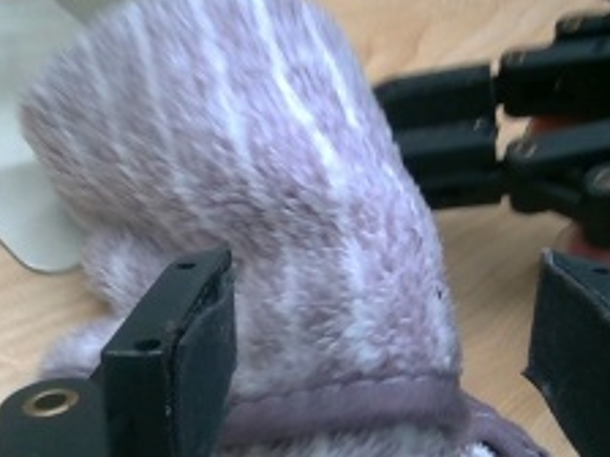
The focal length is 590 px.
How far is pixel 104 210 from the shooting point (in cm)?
15.0

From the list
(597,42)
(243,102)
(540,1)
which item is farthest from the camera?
(540,1)

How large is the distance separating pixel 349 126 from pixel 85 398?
0.090 metres

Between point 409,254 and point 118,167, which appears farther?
point 118,167

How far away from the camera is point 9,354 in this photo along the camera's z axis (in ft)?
0.473

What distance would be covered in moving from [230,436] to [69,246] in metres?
0.088

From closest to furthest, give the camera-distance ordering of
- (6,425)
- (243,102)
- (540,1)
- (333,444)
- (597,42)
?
(6,425) < (333,444) < (243,102) < (597,42) < (540,1)

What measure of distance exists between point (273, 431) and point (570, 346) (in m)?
0.054

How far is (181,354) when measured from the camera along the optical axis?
7.1 centimetres

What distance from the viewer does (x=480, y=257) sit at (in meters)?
0.213

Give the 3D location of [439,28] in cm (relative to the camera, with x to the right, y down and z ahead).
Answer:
(7.8, -11.5, 34.5)

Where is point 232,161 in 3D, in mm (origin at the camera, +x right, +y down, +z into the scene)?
(-16, -14, 130)

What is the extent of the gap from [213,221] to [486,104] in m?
0.099

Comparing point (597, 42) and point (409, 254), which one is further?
point (597, 42)

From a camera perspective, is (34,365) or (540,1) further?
(540,1)

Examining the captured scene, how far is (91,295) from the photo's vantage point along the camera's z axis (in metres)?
0.162

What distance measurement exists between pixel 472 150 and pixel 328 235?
0.057 m

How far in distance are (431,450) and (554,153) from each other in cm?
8.0

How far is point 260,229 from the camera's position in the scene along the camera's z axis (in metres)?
0.127

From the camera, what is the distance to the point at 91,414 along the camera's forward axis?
6.2cm

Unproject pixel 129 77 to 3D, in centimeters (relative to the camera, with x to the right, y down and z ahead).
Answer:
(-4.2, -3.6, 14.4)

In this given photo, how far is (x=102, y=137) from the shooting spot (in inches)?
5.73

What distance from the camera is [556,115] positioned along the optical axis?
0.185 meters
